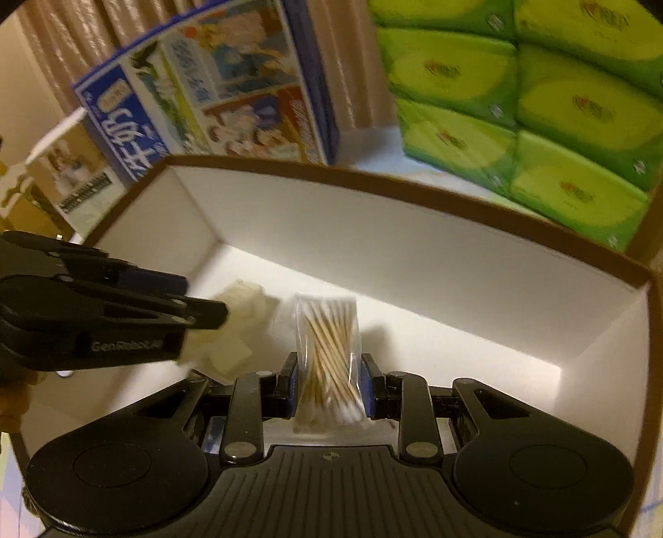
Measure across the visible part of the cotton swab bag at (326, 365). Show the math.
Physical size ~ 6.3 cm
Edges: (321, 296), (331, 429)
Size in the image = sqrt((331 - 321)**2 + (429 - 296)**2) = 133 px
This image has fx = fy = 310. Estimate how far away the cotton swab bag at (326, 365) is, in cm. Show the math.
Distance from the camera = focal length * physical size / size in the image = 310 * 6.3 / 133 = 14.7 cm
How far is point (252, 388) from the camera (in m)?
0.09
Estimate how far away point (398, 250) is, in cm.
17.6
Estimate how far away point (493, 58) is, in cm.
16.3
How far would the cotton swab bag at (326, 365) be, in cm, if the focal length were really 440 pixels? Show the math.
Distance from the camera = focal length * physical size / size in the image = 440 * 6.3 / 133 = 20.8 cm
